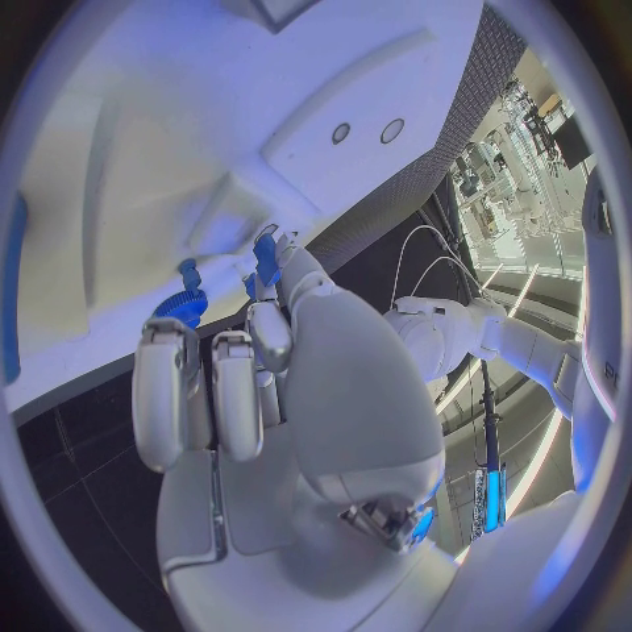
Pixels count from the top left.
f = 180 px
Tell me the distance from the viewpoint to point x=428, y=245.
I'd say 23.6 inches.
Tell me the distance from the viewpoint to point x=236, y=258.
I'd say 6.3 inches.
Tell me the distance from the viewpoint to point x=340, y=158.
I'd say 4.1 inches.
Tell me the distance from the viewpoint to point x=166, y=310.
I'd say 5.1 inches.
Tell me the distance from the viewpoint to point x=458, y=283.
I'd say 22.3 inches.
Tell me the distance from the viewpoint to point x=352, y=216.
I'd say 9.5 inches.
